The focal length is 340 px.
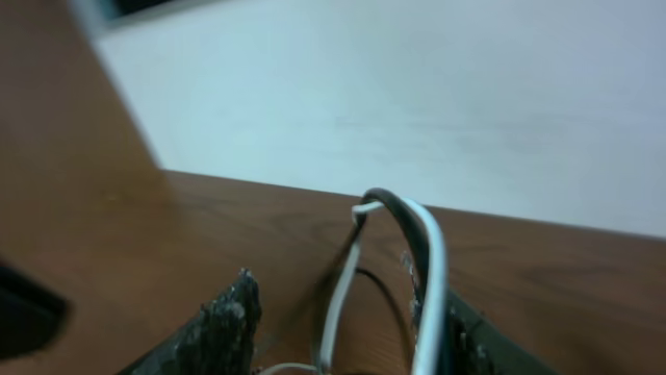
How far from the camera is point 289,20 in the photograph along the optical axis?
50.3cm

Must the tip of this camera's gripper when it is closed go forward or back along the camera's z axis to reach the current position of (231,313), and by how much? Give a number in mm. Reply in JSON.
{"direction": "back", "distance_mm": 21}

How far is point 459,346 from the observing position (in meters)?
0.063

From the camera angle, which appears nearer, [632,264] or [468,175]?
[632,264]

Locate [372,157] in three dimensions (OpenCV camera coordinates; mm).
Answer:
(68, -46, 551)

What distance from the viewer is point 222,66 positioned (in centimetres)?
62.0

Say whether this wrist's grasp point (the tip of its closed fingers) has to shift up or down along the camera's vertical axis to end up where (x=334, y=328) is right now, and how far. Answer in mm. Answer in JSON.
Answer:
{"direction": "down", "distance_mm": 132}

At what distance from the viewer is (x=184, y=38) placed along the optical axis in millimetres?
633

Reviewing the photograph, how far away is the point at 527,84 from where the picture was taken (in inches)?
15.19

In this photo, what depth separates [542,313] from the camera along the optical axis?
35.3cm

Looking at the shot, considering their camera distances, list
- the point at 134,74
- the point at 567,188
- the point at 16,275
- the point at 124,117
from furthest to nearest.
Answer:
the point at 124,117
the point at 134,74
the point at 567,188
the point at 16,275

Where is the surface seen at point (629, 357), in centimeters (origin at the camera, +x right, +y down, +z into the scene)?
(26.8, 15.4, 30.0)

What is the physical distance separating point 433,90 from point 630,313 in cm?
32.0

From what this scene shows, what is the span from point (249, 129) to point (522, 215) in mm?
498

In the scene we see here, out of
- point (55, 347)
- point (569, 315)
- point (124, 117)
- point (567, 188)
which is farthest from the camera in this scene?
point (124, 117)

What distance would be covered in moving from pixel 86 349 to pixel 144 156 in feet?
1.949

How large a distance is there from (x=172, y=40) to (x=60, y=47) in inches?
12.49

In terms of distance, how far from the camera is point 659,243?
15.45 inches

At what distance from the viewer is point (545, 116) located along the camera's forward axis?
39.2 centimetres

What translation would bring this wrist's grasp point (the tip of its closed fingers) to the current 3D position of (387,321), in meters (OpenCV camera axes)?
(0.066, 0.120, 0.292)

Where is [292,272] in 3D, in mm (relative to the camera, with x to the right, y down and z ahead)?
(-54, 125, 491)

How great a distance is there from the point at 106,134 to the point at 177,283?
0.544 m

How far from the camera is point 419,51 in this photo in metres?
0.429

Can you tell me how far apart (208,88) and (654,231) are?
2.386ft

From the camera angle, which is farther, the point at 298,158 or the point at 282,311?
the point at 298,158

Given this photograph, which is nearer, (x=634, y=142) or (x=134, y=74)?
(x=634, y=142)

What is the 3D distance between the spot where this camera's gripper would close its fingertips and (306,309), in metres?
0.356
